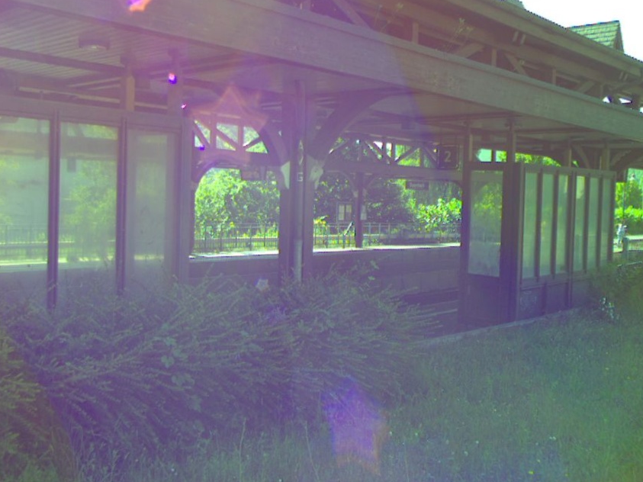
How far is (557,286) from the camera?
39.6ft

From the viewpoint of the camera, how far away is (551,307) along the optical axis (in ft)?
39.2

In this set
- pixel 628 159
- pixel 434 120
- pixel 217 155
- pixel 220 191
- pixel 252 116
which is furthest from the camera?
pixel 220 191

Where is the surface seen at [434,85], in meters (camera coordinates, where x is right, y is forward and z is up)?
(1.15, 8.02, 1.56)

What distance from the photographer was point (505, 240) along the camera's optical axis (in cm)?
1110

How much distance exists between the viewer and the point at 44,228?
5.10 metres

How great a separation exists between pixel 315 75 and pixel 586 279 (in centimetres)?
705

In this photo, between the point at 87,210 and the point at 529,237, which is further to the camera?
the point at 529,237

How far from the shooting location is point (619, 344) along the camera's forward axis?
8601mm

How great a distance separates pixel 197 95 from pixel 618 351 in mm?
5483

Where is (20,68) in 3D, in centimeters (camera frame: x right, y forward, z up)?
(-302, 727, 167)

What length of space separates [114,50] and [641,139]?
1217cm

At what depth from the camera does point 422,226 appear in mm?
44507

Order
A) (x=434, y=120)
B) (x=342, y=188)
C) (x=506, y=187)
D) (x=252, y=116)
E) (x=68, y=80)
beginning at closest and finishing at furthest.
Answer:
1. (x=68, y=80)
2. (x=252, y=116)
3. (x=506, y=187)
4. (x=434, y=120)
5. (x=342, y=188)

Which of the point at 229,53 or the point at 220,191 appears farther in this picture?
the point at 220,191

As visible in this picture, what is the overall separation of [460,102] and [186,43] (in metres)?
4.70

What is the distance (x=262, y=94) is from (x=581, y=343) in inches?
179

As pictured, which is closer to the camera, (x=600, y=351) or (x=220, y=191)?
(x=600, y=351)

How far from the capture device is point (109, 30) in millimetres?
5549

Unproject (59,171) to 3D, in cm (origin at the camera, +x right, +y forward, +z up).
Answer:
(-185, 514, 47)

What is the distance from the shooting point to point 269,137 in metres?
8.93

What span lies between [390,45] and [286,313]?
10.5ft

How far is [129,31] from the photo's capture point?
5.53m
